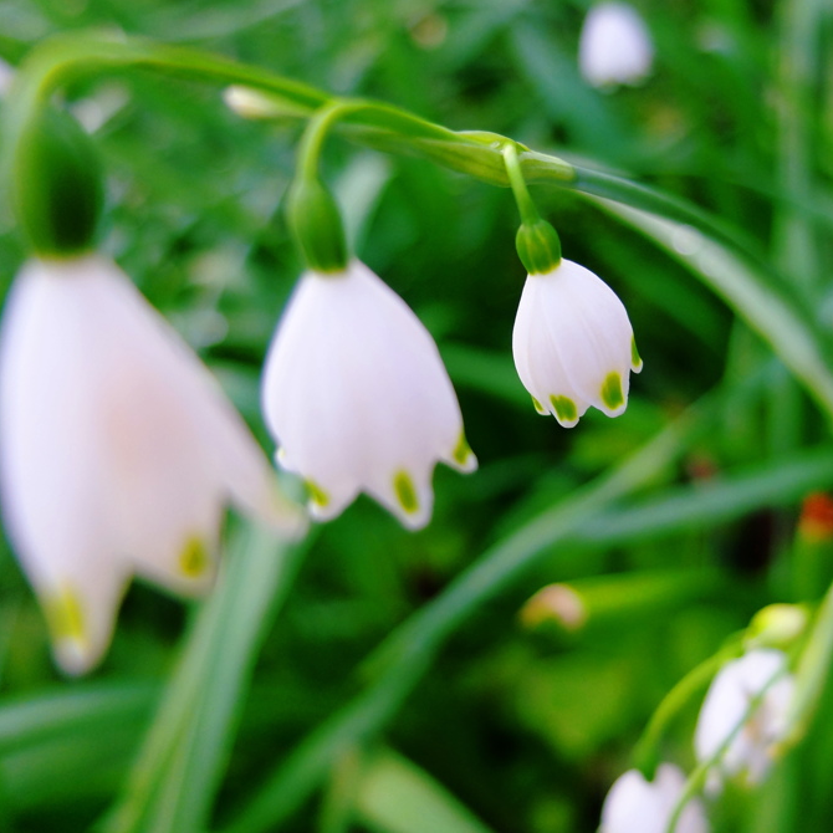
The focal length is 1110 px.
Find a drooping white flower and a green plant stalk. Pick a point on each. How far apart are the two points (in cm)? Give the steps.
Drooping white flower: at (110, 449), depth ≈ 5.9 cm
Green plant stalk: at (223, 73), depth ≈ 7.0 cm
Gap in the image plane ≈ 2.3 cm
Depth gap = 7.0 - 5.9 = 1.1 cm
Total distance = √(gap in the image plane² + depth gap²) = √(2.3² + 1.1²) = 2.5 cm
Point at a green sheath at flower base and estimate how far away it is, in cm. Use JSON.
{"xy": [57, 187], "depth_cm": 5.7}
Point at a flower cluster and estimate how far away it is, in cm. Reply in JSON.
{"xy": [174, 429], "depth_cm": 6.0}
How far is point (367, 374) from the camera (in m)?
0.068
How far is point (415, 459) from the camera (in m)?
0.070
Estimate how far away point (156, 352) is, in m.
0.060
